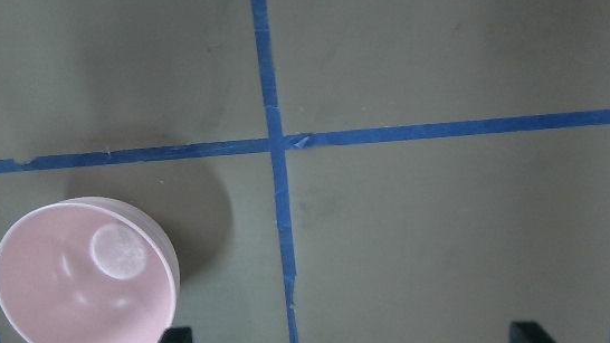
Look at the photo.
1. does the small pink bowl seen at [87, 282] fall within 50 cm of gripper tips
yes
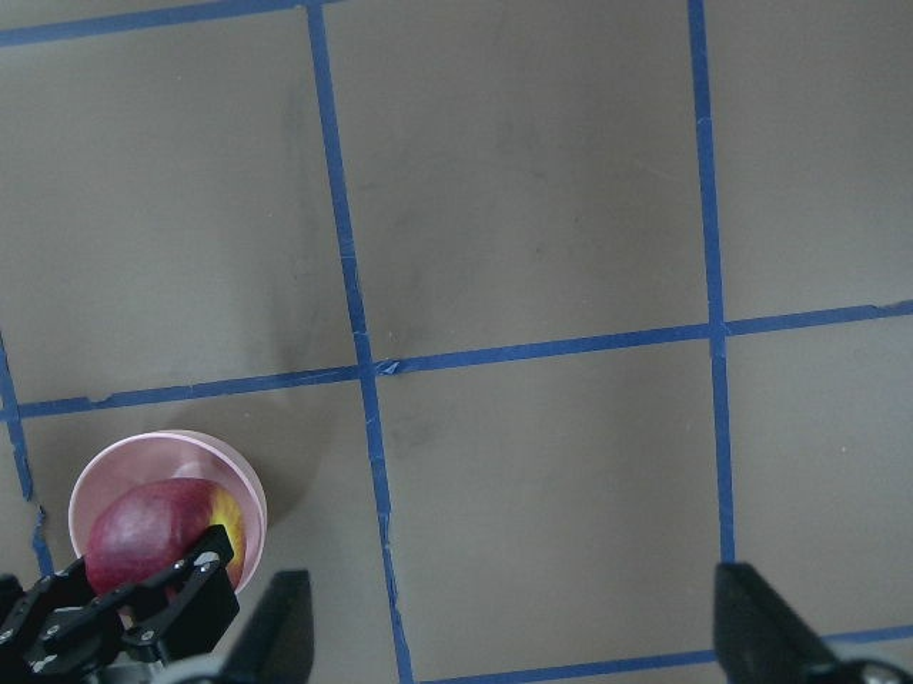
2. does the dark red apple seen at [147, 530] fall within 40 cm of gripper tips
yes
